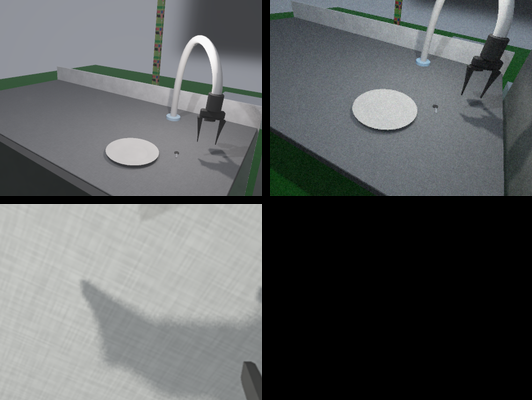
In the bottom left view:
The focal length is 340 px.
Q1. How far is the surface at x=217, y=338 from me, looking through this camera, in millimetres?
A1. 184 mm

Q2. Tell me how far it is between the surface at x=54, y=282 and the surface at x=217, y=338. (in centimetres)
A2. 9.3 cm

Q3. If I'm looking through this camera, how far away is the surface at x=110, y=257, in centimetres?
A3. 16.6 cm

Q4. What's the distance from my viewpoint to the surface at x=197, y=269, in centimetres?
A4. 16.4 cm

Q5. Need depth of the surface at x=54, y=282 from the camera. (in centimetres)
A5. 17.7 cm

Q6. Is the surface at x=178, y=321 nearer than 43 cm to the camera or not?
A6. yes

